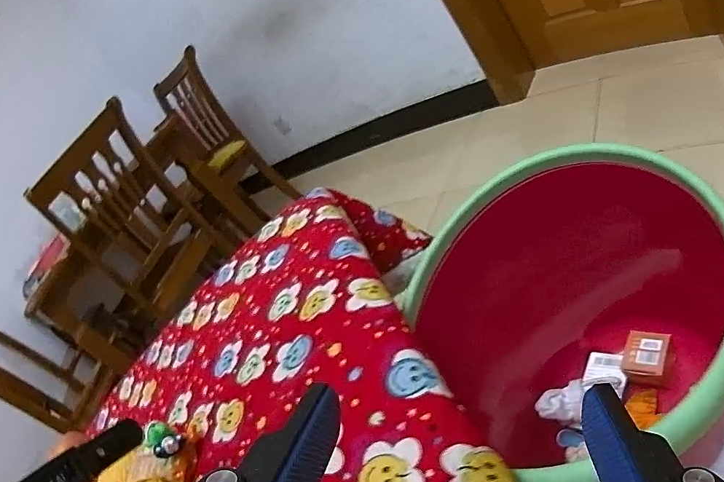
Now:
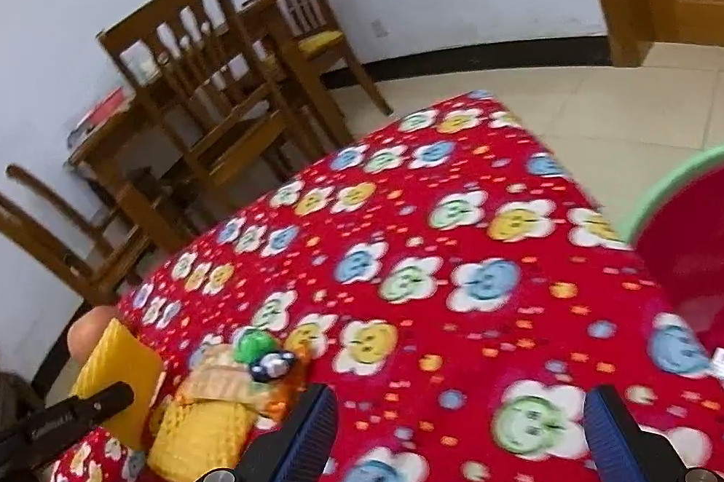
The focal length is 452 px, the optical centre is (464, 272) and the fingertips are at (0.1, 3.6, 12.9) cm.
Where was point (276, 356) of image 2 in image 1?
[169, 438]
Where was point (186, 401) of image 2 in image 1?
out of view
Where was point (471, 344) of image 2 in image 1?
[280, 404]
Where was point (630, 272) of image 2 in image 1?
[379, 323]
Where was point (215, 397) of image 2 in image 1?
[145, 478]
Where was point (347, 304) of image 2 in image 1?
[220, 392]
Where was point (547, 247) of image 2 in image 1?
[330, 318]
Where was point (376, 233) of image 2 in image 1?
[237, 333]
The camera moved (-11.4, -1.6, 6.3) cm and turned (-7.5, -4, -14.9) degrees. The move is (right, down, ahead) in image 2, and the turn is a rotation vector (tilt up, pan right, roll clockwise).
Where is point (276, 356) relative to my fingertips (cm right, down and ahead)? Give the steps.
In image 1: (169, 438)
Lens distortion: too large to triangulate
Depth: about 22.2 cm
Right of the camera: about -10.0 cm
Down from the camera: about 4.4 cm
Offset = (right, down, depth) - fingertips = (-10.0, 4.4, 22.2) - (0.1, 3.6, 12.9) = (-10.1, 0.8, 9.3) cm
Between the fingers? no
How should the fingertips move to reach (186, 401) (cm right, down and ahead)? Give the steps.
In image 1: out of view, so can't triangulate
Depth: about 24.5 cm
Right of the camera: about -18.1 cm
Down from the camera: about 8.4 cm
Offset = (right, down, depth) - fingertips = (-18.1, 8.4, 24.5) - (0.1, 3.6, 12.9) = (-18.2, 4.8, 11.6) cm
Between the fingers? no
